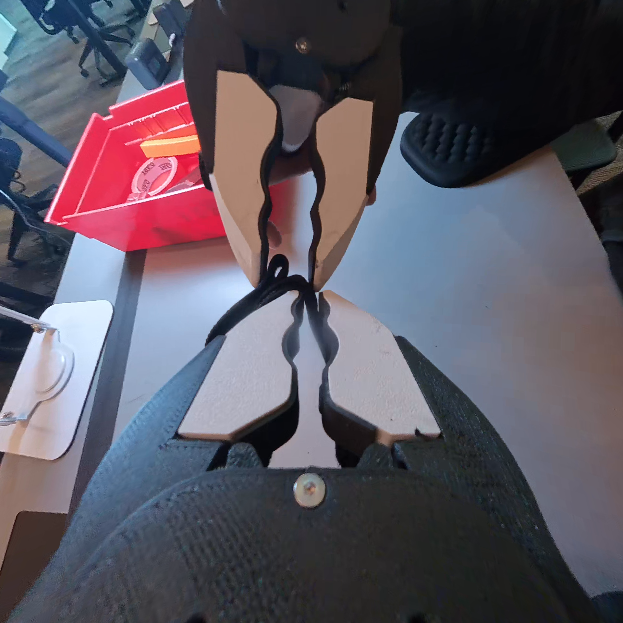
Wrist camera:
camera-to-point 405,415 distance	2.7 inches
extra depth of the red bin at 135,229 over point 612,81	5.8 inches
distance camera to the white table at 472,303	10.3 inches
estimated depth of the tape roll at 153,175	19.0 inches
the black strap at 266,295 z-depth	4.9 inches
